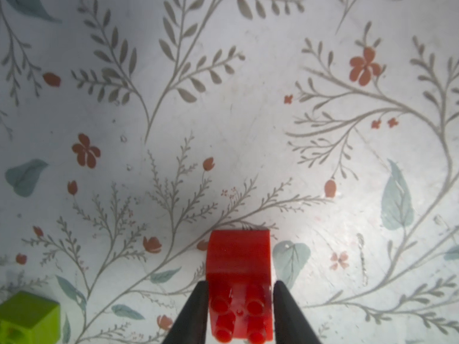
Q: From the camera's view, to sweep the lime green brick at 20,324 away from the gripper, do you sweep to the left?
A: yes
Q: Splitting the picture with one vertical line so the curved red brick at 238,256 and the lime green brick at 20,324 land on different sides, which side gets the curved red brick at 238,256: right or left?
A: right
